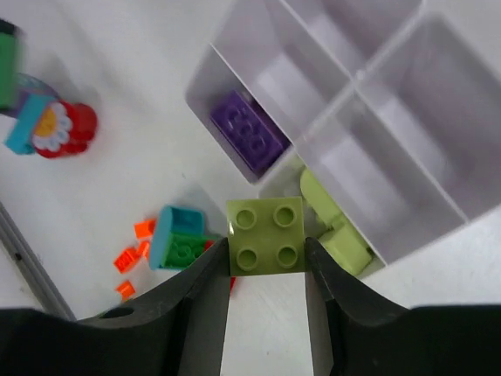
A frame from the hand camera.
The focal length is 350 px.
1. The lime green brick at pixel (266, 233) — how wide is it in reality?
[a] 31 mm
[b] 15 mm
a
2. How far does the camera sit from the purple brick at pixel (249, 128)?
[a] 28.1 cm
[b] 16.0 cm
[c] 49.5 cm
a
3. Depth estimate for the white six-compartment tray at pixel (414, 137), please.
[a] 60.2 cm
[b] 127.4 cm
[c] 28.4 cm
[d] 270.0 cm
c
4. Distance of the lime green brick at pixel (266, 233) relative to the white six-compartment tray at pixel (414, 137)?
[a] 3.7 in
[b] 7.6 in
b
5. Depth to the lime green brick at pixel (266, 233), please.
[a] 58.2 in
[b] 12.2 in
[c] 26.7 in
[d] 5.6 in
d
